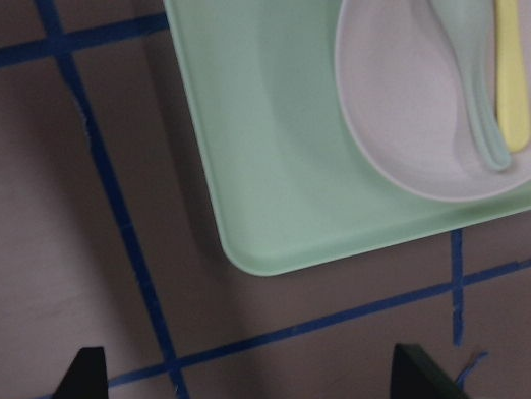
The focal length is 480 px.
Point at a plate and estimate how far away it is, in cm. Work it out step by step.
Position in the image: (399, 80)
Edges: (358, 145), (458, 75)
Span in pixels = sqrt((458 - 358)^2 + (145 - 75)^2) = 122 px
Physical span ≈ 8.4 cm
Distance from the camera = focal length * physical span / span in pixels = 480 * 8.4 / 122 = 33.0 cm
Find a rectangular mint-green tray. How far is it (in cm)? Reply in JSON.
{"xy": [299, 198], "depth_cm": 33.4}
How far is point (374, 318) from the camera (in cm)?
38.5
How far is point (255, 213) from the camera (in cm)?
33.3
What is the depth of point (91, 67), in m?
0.282
